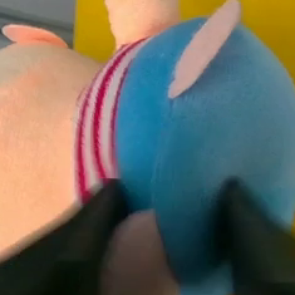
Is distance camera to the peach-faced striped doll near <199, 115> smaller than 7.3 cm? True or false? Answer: false
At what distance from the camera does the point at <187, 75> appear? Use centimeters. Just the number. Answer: 12.0
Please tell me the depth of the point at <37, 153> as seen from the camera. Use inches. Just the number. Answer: 6.2
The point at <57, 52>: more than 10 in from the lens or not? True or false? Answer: false
